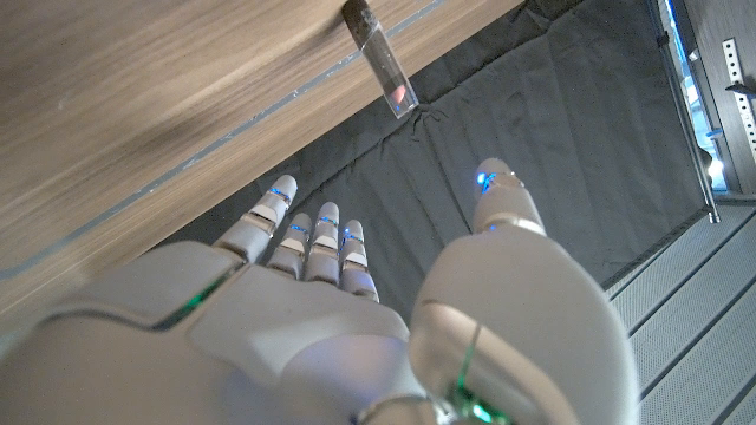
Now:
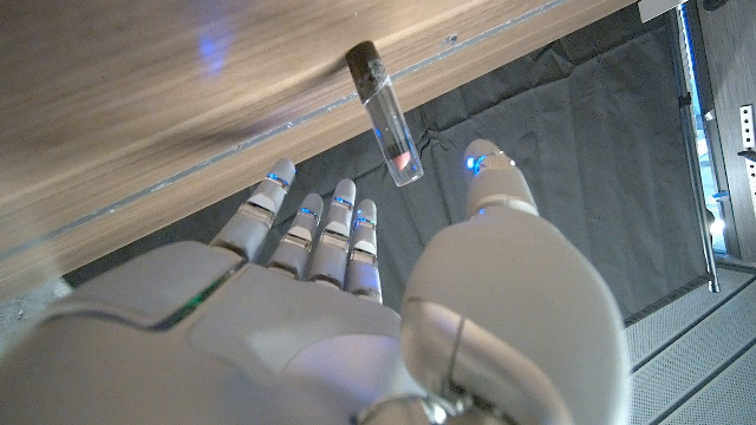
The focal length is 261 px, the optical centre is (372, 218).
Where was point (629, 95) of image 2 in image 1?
[608, 41]
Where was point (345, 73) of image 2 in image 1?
[342, 30]
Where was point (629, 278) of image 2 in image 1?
[630, 220]
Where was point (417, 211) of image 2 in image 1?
[418, 183]
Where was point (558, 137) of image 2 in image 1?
[544, 93]
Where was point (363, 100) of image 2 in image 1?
[359, 50]
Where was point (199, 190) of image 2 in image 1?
[217, 175]
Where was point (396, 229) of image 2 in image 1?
[400, 203]
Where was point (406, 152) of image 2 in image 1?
[401, 86]
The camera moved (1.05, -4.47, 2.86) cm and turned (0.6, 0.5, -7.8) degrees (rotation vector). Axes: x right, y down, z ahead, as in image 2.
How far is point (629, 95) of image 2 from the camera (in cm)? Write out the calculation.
Match in image 1: (608, 41)
Lens distortion: small, but non-square pixels can throw off triangulation
Depth by eye ≈ 69.6 cm
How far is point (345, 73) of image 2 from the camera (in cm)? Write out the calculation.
Match in image 1: (342, 30)
Lens distortion: small, but non-square pixels can throw off triangulation
Depth by eye ≈ 17.7 cm
